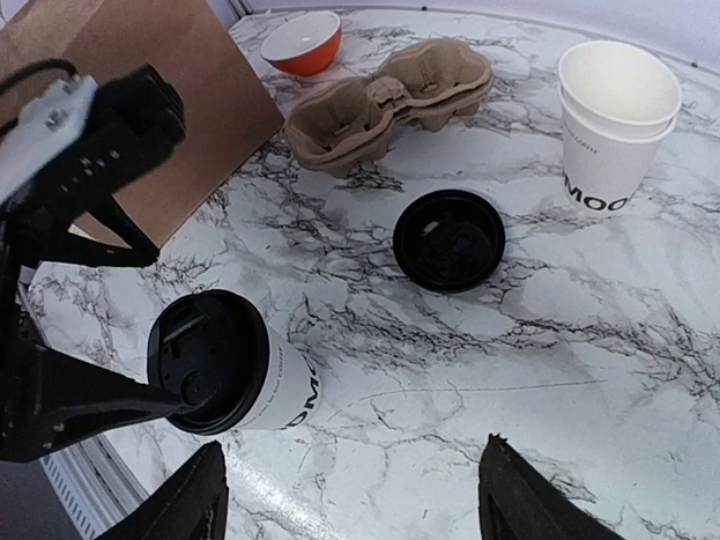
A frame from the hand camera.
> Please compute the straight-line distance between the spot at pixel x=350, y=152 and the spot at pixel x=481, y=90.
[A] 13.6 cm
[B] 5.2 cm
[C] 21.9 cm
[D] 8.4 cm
A
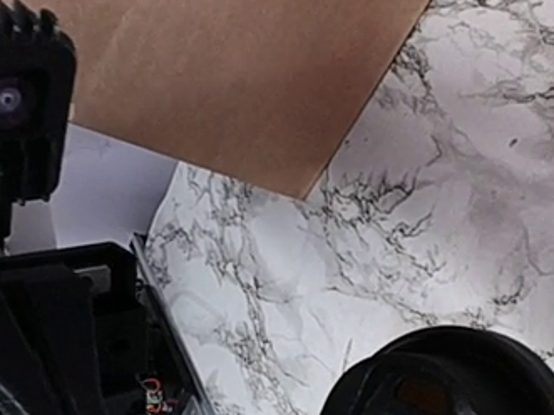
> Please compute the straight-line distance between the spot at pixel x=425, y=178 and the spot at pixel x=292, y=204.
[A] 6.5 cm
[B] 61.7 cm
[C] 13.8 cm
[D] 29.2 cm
C
